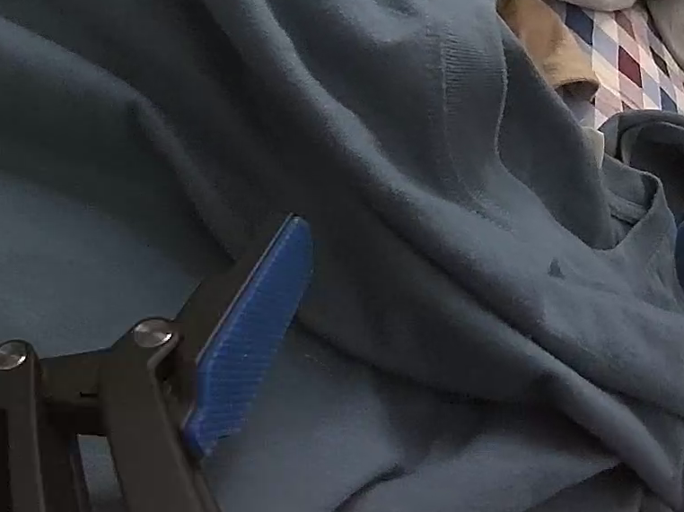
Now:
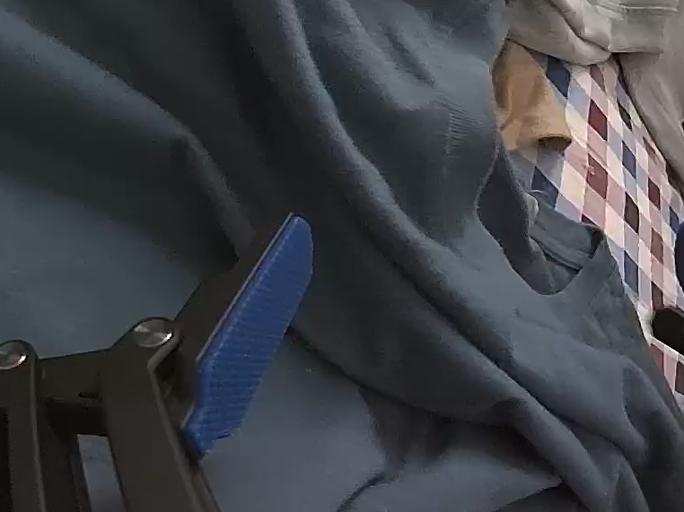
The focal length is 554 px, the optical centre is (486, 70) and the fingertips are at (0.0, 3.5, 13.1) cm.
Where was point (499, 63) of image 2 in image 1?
[508, 5]
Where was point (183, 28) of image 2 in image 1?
out of view
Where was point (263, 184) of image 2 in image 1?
[237, 146]
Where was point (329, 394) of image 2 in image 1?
[337, 376]
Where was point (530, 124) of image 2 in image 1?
[551, 71]
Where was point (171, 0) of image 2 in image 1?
out of view
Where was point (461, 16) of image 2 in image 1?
out of view
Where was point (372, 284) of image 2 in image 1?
[372, 255]
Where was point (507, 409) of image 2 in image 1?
[544, 386]
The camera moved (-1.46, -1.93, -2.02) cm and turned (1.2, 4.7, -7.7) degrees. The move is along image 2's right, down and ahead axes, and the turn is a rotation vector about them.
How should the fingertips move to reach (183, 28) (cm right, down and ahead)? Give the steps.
In image 1: out of view, so can't triangulate
Depth by eye ≈ 12.7 cm
Right of the camera ≈ -7.8 cm
Down from the camera ≈ -1.1 cm
From the fingertips = (right, down, depth) − fingertips = (-7.8, -1.1, 12.7) − (0.0, 3.5, 13.1) = (-7.8, -4.6, -0.4) cm
Between the fingers? no
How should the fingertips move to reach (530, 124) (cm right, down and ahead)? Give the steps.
In image 1: (551, 71)
Lens distortion: small
With the camera's turn undone = (551, 71) rotated by (-1.2, -4.7, 7.7) degrees = (504, 88)
Shift in y = 88 − 124 = -36 px
Pixels from centre = 88 − 70 = 18 px
Depth = (focal length × move down − pixels from centre × move ahead) ÷ shift = (554 × (-1.93) − 18 × (-2.02)) ÷ (-36) = (-1069.22 − (-36.36)) ÷ (-36) = -1032.86 ÷ (-36) = 28.7 cm
Right of the camera = (x − centre x) × depth ÷ focal length = (530 − 486) × 28.7 ÷ 554 = 2.3 cm
Down from the camera = (y − centre y) × depth ÷ focal length = (124 − 70) × 28.7 ÷ 554 = 2.8 cm
From the fingertips = (right, down, depth) − fingertips = (2.3, 2.8, 28.7) − (0.0, 3.5, 13.1) = (2.3, -0.7, 15.6) cm
Between the fingers? no
